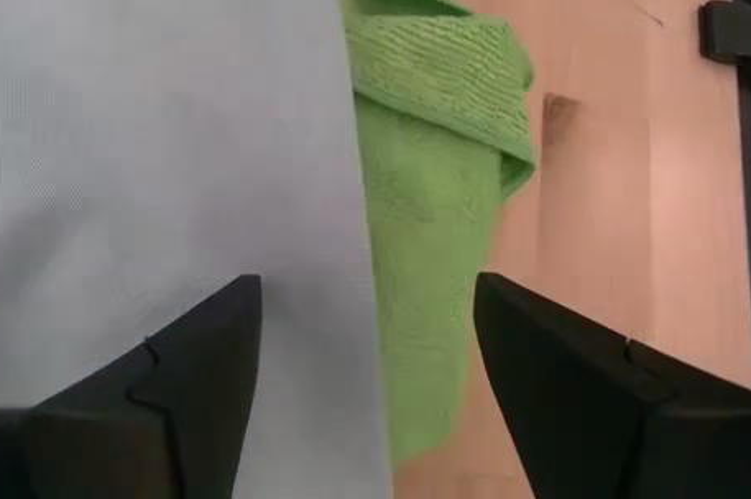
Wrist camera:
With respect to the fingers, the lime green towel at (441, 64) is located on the right.
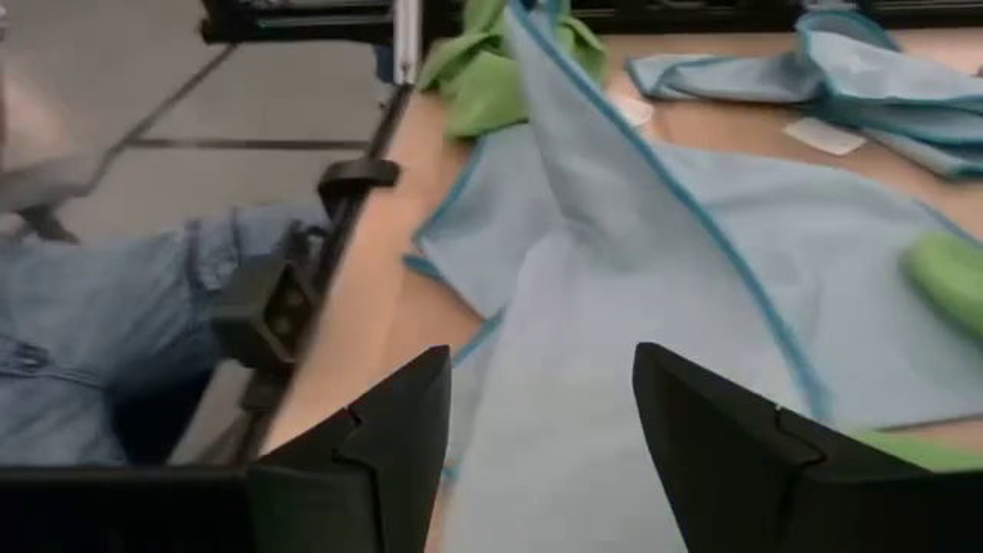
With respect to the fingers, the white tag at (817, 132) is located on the right.
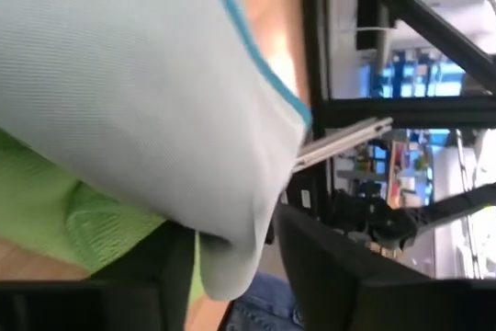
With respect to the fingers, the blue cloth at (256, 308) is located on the right.
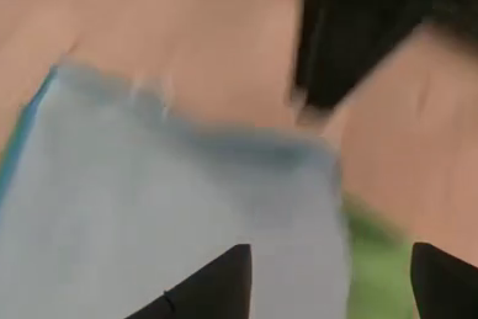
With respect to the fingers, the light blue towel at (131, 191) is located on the left.
